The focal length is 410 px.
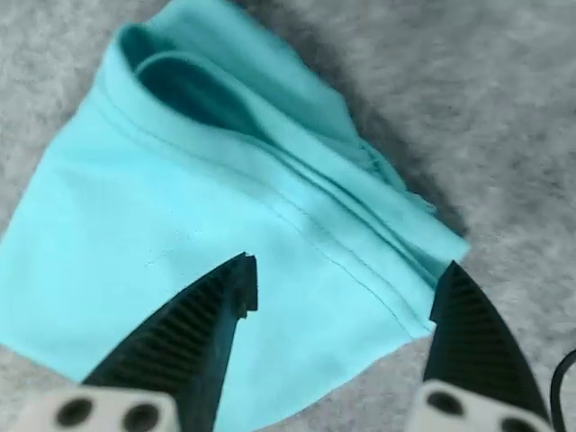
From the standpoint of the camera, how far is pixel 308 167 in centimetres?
15.0

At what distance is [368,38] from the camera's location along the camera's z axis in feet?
0.448

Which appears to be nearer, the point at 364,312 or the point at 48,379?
the point at 364,312

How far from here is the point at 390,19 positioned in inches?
5.22

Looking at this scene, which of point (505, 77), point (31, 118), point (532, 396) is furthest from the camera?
point (31, 118)

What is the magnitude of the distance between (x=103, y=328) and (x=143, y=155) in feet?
0.358

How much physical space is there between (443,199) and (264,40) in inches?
3.48

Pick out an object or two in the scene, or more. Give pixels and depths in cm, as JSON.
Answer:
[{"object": "teal shirt", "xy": [208, 244], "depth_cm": 17.5}]

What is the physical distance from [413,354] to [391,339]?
0.018 m

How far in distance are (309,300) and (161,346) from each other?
9.7 cm

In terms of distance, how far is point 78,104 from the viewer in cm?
16.5

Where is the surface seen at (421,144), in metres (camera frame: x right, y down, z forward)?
(0.051, -0.024, 0.150)

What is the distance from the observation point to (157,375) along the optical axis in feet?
0.274

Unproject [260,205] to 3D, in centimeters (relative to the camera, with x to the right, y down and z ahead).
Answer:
(-0.8, -0.1, 15.6)

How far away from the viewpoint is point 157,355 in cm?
8.8

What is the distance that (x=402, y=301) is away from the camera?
0.168 metres

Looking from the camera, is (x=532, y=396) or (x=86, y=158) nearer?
(x=532, y=396)

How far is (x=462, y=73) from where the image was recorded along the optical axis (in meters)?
0.135
